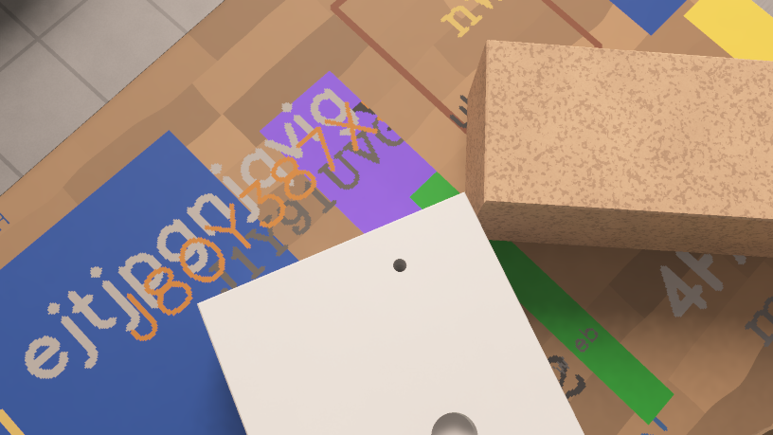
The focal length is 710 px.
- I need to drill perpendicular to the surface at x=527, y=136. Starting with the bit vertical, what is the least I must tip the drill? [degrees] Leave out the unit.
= 0
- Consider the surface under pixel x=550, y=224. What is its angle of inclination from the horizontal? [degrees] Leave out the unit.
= 90
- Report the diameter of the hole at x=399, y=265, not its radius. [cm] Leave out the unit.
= 0.5
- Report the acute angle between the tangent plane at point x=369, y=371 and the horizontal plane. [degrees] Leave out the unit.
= 0
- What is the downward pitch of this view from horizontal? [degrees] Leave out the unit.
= 73
